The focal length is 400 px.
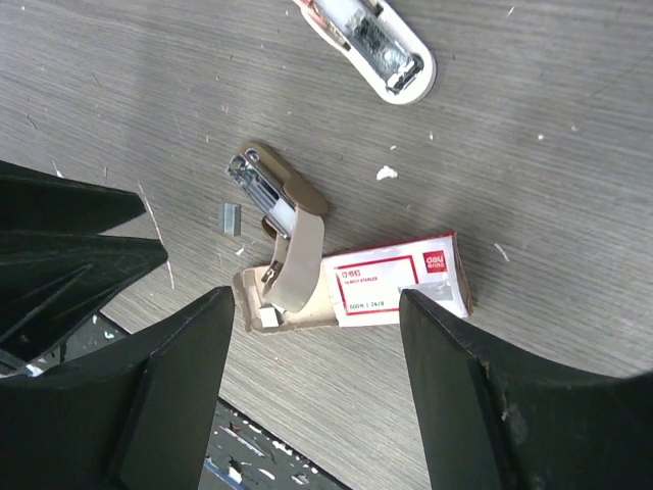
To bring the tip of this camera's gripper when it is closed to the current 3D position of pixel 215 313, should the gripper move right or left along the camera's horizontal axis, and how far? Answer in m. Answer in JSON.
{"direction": "left", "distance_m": 0.032}

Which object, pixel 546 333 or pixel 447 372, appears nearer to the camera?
pixel 447 372

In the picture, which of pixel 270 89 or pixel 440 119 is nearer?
pixel 440 119

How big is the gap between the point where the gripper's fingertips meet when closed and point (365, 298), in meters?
0.060

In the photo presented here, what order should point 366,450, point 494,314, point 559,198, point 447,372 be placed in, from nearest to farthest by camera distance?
point 447,372
point 559,198
point 494,314
point 366,450

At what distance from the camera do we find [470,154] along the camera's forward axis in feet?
0.579

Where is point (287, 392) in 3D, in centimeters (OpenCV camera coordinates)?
(-2.2, 9.2, 25.8)

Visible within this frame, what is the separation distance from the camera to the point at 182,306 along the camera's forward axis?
28.9cm

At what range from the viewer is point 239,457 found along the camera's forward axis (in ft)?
0.963

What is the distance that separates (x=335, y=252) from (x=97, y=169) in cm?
20.7

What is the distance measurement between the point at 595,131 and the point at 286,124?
0.466ft

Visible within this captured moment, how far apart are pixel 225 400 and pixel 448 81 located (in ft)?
0.815

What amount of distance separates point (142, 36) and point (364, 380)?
0.253m

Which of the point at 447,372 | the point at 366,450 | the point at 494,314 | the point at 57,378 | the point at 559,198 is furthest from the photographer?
the point at 366,450

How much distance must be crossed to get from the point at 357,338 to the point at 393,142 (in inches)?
4.21

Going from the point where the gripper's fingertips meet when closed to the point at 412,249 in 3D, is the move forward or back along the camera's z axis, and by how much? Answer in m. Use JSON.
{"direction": "forward", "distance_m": 0.036}

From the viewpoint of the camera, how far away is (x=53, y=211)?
0.199m

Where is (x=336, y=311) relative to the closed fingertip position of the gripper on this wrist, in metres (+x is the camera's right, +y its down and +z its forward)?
(0.010, 0.015, 0.063)

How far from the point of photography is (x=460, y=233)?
18.6cm

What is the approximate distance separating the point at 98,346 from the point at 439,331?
342 mm

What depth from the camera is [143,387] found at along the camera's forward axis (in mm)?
77

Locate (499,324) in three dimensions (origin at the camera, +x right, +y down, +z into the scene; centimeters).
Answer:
(8.3, 3.5, 18.6)

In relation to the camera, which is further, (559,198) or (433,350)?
(559,198)

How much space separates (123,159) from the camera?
0.285 metres

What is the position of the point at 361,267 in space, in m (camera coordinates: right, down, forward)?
(0.020, 0.009, 0.201)

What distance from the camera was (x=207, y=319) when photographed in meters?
0.120

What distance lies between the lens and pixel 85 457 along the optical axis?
0.200 feet
